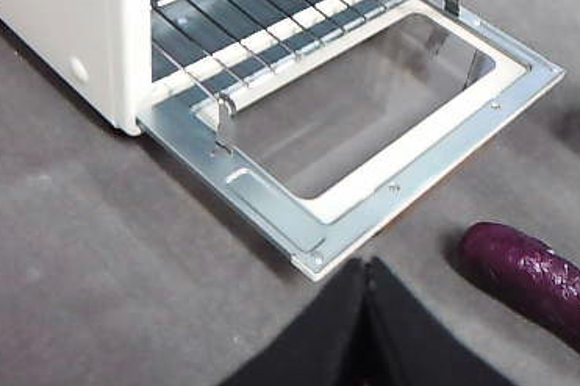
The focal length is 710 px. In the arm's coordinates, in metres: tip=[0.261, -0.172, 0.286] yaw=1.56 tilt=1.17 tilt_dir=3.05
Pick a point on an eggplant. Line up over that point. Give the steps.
Eggplant: pixel (502, 261)
Where the gripper would land: below the picture
Error right in the picture ≈ 0.129 m
Error up in the picture ≈ 0.196 m
Picture right, in the arm's axes = (cos(yaw), sin(yaw)) = (cos(1.56), sin(1.56)) = (0.011, 1.000)
Picture up, in the arm's axes = (-sin(yaw), cos(yaw)) = (-1.000, 0.011)
Move = error right × picture right + error up × picture up = 0.129 × (0.011, 1.000) + 0.196 × (-1.000, 0.011) = (-0.195, 0.131) m
Target = tip + move = (0.261, -0.172) + (-0.195, 0.131) = (0.066, -0.041) m
Length of the move = √((-0.195)² + 0.131²) = 0.235 m
Lined up before moving (within 0.02 m)? 0.235 ≥ 0.02, so no
